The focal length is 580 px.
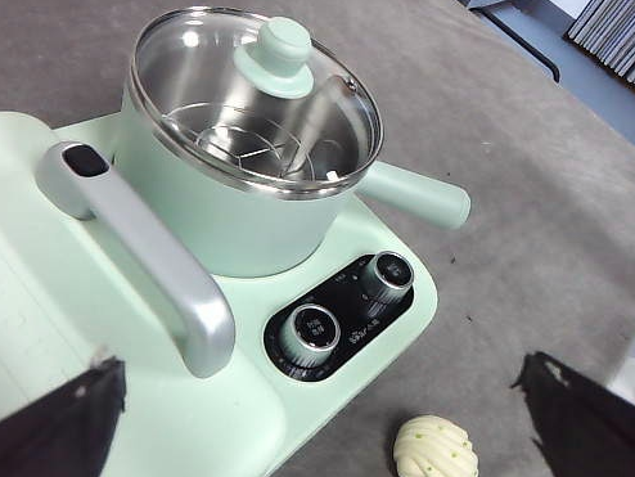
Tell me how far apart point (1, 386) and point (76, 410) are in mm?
182

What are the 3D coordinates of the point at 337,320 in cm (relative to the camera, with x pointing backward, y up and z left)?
(-37.6, -5.3, -1.3)

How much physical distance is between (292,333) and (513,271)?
1.020 ft

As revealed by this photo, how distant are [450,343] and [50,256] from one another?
315 mm

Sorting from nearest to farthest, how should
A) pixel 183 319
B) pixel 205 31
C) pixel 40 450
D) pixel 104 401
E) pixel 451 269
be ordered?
pixel 40 450 → pixel 104 401 → pixel 183 319 → pixel 205 31 → pixel 451 269

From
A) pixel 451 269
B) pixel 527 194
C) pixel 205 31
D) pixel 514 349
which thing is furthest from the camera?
pixel 527 194

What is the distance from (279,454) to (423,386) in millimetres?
168

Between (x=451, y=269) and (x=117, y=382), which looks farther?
(x=451, y=269)

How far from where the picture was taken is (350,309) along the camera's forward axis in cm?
38.7

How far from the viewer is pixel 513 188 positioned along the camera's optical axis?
66.3cm

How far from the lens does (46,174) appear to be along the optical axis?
0.307m

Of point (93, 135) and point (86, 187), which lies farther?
point (93, 135)

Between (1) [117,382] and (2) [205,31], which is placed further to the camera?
(2) [205,31]

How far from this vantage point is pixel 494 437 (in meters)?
0.439

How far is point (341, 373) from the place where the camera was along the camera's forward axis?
355 mm

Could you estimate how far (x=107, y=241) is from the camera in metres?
0.311

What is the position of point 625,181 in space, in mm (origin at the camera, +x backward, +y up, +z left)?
(-774, 75, -409)

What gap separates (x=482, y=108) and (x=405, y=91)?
0.383 feet

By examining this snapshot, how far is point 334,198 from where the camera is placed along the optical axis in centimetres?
34.2

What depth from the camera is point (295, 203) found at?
1.061 feet

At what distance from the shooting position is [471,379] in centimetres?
46.5

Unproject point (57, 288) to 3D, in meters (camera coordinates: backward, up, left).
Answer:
(-0.290, -0.025, 0.128)

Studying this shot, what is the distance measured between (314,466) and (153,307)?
157 mm
